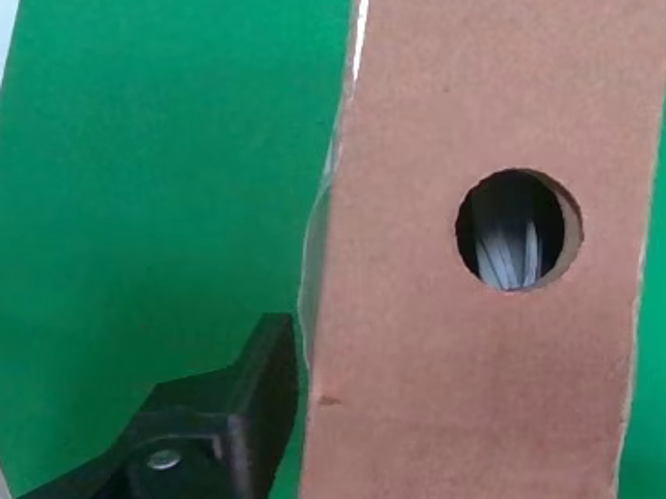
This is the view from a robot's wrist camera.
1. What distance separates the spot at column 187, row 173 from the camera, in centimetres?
About 39.8 cm.
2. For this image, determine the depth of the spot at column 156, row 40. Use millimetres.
Maybe 403 mm.
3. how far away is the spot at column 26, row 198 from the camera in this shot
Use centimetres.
I'd estimate 41.5 cm.
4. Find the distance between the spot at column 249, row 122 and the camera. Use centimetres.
Maybe 39.2 cm.
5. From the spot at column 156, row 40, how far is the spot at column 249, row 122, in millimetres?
I'd say 59 mm.
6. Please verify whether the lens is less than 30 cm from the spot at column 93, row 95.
No
